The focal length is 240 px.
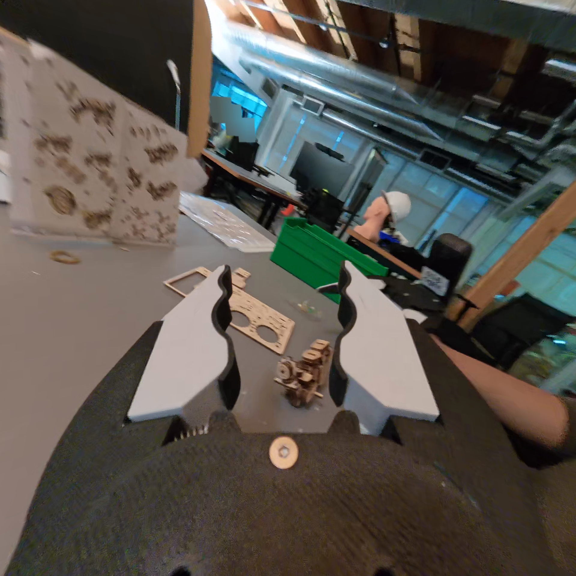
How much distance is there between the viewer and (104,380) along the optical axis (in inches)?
2.69

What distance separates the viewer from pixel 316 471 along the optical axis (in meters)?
0.047

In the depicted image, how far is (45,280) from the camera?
21.4 centimetres

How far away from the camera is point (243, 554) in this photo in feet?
0.125

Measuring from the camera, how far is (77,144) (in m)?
0.246

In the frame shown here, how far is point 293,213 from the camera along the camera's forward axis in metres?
3.424

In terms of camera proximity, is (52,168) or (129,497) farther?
(52,168)

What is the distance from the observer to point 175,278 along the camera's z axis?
309 mm

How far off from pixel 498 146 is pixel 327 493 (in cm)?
574.5

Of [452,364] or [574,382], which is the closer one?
[452,364]

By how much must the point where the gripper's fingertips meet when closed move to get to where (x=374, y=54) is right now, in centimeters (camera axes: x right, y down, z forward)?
(146.8, -394.6, 394.5)

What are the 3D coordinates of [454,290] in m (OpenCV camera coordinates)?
(0.225, 0.004, 0.326)

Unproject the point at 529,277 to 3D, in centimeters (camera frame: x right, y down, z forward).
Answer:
(473.5, -20.9, 473.5)

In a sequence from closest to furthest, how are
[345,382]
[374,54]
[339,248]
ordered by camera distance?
[345,382]
[339,248]
[374,54]

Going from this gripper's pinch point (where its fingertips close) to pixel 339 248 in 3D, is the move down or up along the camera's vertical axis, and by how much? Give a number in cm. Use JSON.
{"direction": "up", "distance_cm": 10.0}

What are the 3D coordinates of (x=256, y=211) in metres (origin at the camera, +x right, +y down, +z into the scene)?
(-0.592, -1.437, 4.566)

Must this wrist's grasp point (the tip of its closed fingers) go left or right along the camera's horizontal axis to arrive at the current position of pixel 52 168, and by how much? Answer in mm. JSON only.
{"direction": "left", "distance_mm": 228}

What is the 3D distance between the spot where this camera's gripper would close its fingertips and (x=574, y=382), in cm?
516.4

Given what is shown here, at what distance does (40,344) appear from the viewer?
0.169m

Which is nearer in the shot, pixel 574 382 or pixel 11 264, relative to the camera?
pixel 11 264

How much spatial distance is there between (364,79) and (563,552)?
571.5cm

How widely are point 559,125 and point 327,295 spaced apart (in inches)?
168.97

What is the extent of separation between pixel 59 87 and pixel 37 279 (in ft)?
0.579

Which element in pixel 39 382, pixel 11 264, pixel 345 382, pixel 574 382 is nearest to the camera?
pixel 345 382

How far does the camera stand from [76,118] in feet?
0.785

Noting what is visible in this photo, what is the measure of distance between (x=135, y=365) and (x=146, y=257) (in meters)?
0.294

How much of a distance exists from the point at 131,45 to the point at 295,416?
0.457 meters
